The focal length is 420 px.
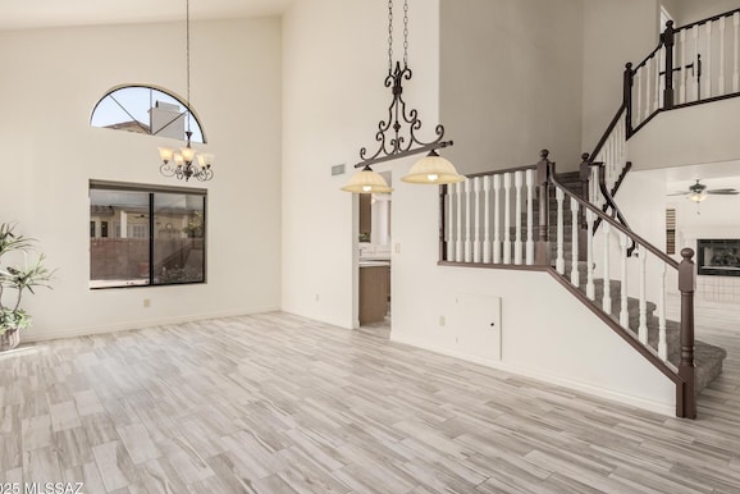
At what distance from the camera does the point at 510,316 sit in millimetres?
4146

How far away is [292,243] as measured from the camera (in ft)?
24.8

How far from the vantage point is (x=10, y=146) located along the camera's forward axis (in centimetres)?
552

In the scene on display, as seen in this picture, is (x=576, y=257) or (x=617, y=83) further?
(x=617, y=83)

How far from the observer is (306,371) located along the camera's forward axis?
13.9 feet

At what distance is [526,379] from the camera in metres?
3.92

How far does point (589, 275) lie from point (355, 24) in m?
4.82

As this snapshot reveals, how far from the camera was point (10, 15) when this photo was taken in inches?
196

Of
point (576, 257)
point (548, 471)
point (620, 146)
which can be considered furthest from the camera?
point (620, 146)

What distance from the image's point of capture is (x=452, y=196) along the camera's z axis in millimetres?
4705

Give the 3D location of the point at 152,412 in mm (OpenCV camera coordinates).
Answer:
(-1681, 1286, 3311)

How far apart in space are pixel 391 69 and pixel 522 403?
3.92m

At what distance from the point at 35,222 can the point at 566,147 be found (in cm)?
798

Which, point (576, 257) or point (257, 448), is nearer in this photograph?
point (257, 448)

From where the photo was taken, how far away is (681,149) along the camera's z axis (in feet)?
16.1

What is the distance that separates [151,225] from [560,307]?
6.03m

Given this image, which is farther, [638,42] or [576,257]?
[638,42]

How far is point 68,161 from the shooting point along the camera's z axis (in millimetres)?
5874

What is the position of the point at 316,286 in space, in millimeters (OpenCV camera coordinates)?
(-867, 640, 6907)

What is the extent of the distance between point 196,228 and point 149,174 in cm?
110

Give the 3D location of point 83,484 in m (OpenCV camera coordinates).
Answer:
(-1.56, 1.30, 2.35)

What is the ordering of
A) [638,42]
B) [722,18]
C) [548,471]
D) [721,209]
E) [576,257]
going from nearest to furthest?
[548,471] → [576,257] → [722,18] → [638,42] → [721,209]

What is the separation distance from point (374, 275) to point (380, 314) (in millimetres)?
669
